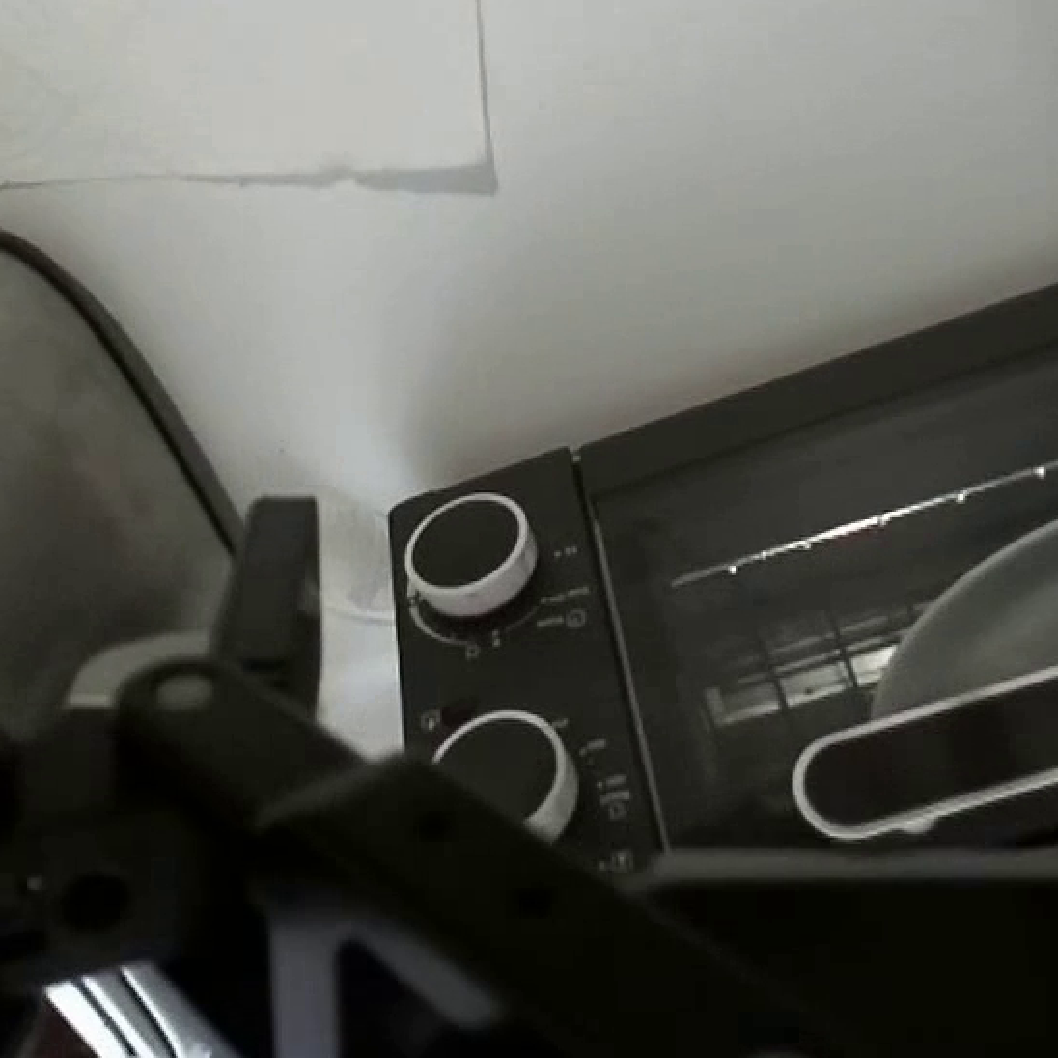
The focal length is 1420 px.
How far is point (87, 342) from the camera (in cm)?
45.2
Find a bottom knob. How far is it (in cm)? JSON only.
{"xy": [510, 765], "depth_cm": 38.6}
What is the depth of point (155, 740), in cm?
11.0
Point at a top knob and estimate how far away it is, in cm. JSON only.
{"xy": [472, 553], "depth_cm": 44.9}
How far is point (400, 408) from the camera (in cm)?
50.6
